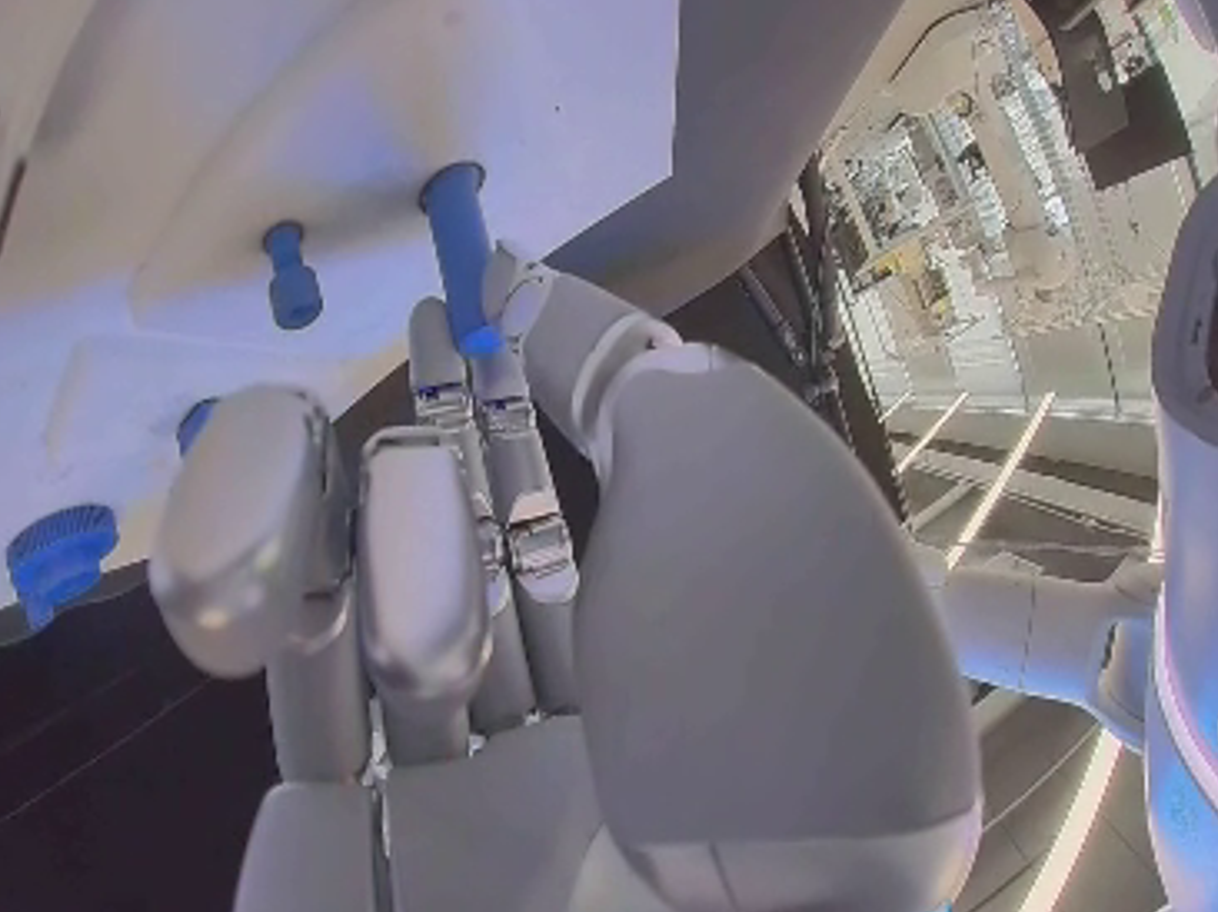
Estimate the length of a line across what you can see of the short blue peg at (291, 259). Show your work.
True size ~ 2.4 cm
Opposite edges: (287, 221), (299, 330)
Apparent size = sqrt((299 - 287)**2 + (330 - 221)**2) = 110 px
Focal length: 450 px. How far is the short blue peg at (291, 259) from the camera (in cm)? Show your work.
Depth = focal length * true size / apparent size = 450 * 2.4 / 110 = 9.8 cm
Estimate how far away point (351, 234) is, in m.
0.117
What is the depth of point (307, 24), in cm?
5.8
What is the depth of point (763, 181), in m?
0.314
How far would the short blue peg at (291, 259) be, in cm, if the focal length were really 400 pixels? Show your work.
Depth = focal length * true size / apparent size = 400 * 2.4 / 110 = 8.7 cm
